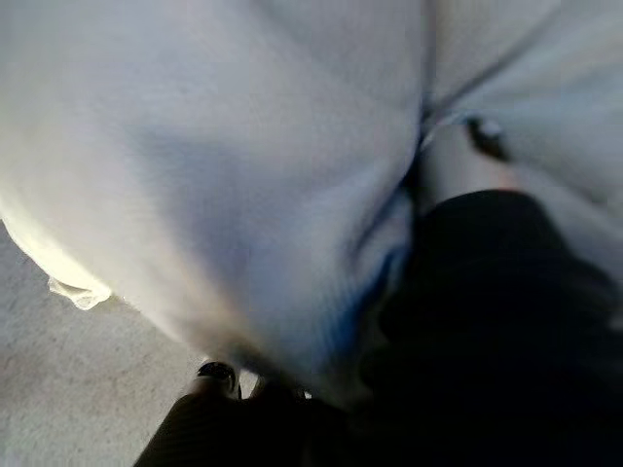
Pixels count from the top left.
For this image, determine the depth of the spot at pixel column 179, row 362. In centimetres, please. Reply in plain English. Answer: From the viewpoint of this photo, the spot at pixel column 179, row 362 is 31.1 centimetres away.
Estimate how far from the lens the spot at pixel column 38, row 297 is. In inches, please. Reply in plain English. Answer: Seen from the camera, the spot at pixel column 38, row 297 lies at a depth of 10.5 inches.
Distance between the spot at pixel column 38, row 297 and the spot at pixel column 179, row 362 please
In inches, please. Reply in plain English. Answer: The segment joining the spot at pixel column 38, row 297 and the spot at pixel column 179, row 362 has a length of 5.5 inches.
